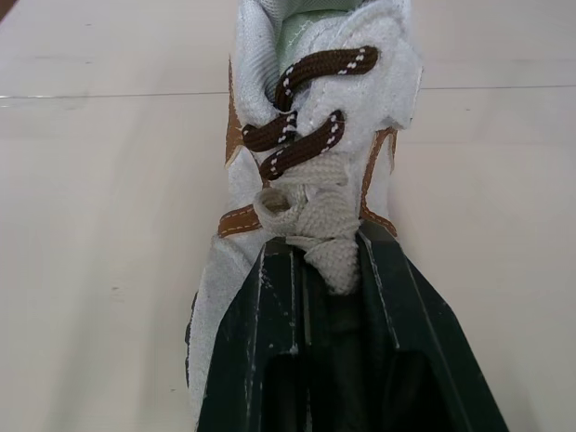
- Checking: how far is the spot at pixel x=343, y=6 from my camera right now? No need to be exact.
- Close to 0.09 m.
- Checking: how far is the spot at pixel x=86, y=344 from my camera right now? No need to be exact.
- Close to 0.15 m.
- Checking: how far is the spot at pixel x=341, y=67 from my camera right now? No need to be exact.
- Close to 0.07 m.
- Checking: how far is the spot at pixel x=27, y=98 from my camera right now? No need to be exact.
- Close to 0.24 m.
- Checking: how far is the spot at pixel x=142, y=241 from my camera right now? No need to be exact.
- Close to 0.17 m.
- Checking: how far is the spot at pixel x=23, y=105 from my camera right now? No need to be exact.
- Close to 0.24 m.
